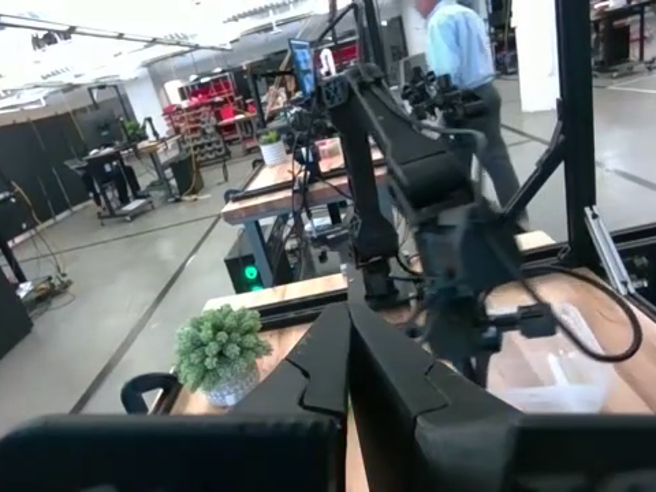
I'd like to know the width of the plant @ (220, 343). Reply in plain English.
The plant @ (220, 343) is approximately 12.7 centimeters in width.

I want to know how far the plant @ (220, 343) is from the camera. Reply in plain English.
In camera coordinates, the plant @ (220, 343) has a depth of 61.3 centimeters.

